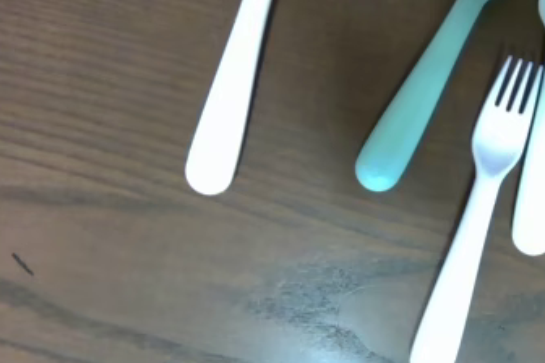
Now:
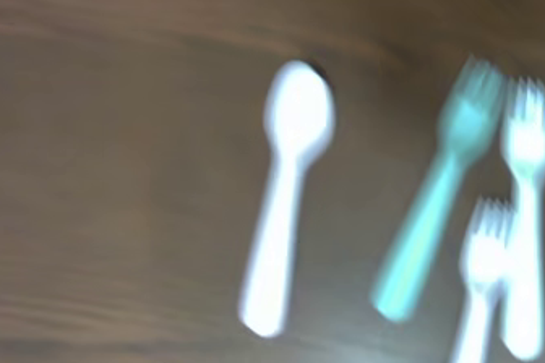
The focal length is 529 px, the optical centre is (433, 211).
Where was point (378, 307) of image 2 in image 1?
[360, 175]
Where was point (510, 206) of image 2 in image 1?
[541, 74]
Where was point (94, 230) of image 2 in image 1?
out of view
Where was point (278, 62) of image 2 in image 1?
out of view
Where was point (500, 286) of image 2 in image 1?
[515, 168]
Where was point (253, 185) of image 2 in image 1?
[214, 4]
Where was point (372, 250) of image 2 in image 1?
[358, 105]
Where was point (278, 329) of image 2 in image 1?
[228, 188]
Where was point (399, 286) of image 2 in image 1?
[390, 152]
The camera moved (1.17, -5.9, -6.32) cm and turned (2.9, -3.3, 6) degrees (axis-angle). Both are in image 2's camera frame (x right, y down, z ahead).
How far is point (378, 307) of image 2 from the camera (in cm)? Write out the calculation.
Same point in image 1: (360, 175)
Lens distortion: small
Without the rotation = (360, 175) rotated by (-2.9, 3.3, -6) degrees = (389, 208)
Shift in y = 208 - 307 = -99 px
Pixels from centre = 208 - 211 = -3 px
Depth = (focal length * move down - pixels from centre * move ahead) / shift = (529 * (-5.9) - (-3) * (-6.32)) / (-99) = (-3121.1 - 18.96) / (-99) = -3140.06 / (-99) = 31.7 cm
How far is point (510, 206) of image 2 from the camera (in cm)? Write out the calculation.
Same point in image 1: (541, 74)
Lens distortion: small
Without the rotation = (541, 74) rotated by (-2.9, 3.3, -6) degrees = (558, 89)
Shift in y = 89 - 206 = -117 px
Pixels from centre = 89 - 211 = -122 px
Depth = (focal length * move down - pixels from centre * move ahead) / shift = (529 * (-5.9) - (-122) * (-6.32)) / (-117) = (-3121.1 - 771.04) / (-117) = -3892.14 / (-117) = 33.3 cm
